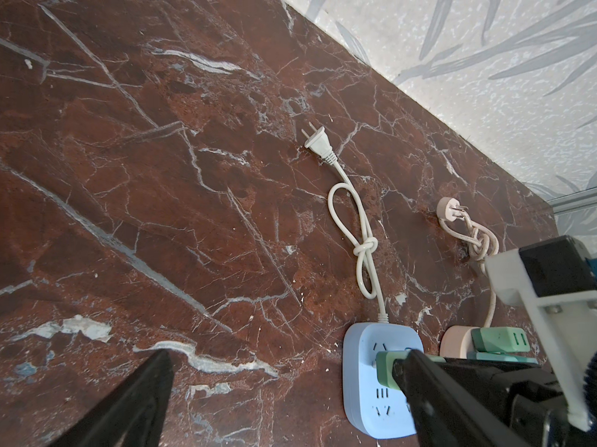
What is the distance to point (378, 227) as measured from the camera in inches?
14.21

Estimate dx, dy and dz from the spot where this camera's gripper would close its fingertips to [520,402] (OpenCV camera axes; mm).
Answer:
(117, 35, 38)

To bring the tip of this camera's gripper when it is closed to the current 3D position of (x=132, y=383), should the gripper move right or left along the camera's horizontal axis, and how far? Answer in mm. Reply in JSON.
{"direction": "left", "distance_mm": 46}

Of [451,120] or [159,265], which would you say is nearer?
[159,265]

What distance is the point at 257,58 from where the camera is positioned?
0.335m

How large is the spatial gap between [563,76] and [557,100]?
4.9cm

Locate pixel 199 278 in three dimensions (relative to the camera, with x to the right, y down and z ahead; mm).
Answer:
(-92, 48, 229)

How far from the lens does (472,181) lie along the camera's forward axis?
531 mm

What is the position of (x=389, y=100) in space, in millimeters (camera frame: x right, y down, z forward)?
(165, -210, 462)

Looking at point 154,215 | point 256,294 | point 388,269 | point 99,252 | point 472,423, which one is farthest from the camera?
point 388,269

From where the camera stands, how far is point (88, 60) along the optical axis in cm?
23.2

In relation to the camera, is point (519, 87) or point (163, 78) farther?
point (519, 87)

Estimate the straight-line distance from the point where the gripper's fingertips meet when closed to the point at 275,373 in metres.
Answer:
0.169

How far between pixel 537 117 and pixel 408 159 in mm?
334

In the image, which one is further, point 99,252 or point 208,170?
point 208,170

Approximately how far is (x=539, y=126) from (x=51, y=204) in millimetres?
814

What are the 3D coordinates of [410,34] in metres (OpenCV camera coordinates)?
(0.194, -0.308, 0.444)

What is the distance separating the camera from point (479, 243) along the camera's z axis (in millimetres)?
414

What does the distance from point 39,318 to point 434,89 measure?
0.657 meters

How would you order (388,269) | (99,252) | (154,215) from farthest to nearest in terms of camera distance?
(388,269), (154,215), (99,252)

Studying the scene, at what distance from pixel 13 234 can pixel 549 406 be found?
347 mm

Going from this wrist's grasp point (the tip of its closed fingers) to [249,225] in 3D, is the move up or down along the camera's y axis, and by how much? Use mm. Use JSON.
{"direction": "up", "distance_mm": 48}

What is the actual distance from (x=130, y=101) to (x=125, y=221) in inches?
4.53

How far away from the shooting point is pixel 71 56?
225 millimetres

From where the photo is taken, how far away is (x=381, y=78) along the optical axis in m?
0.468

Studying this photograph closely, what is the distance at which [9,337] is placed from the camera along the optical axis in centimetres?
16.2

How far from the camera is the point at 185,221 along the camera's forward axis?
236mm
